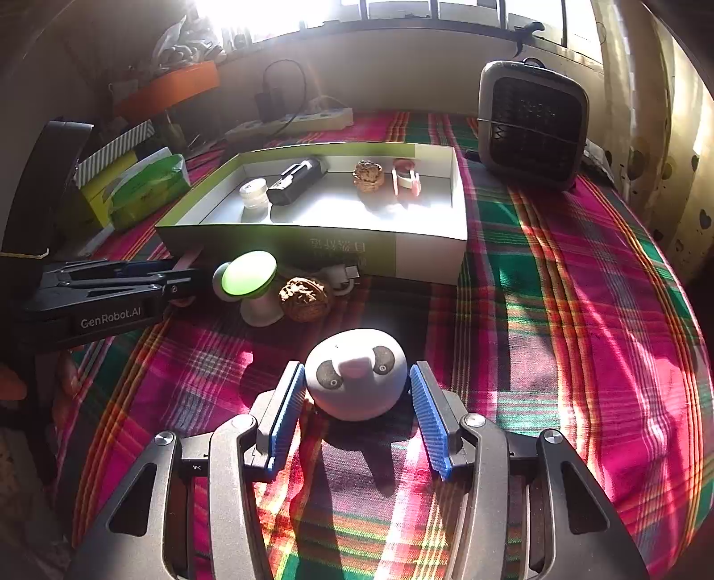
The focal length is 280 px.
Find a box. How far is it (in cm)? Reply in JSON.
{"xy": [405, 236], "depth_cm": 13.8}
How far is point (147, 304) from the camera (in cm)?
10.4
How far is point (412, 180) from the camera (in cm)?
21.5
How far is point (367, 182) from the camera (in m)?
0.218
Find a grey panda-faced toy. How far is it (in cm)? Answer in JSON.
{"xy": [355, 371], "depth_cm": 10.7}
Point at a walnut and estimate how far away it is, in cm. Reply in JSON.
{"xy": [306, 299], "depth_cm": 13.5}
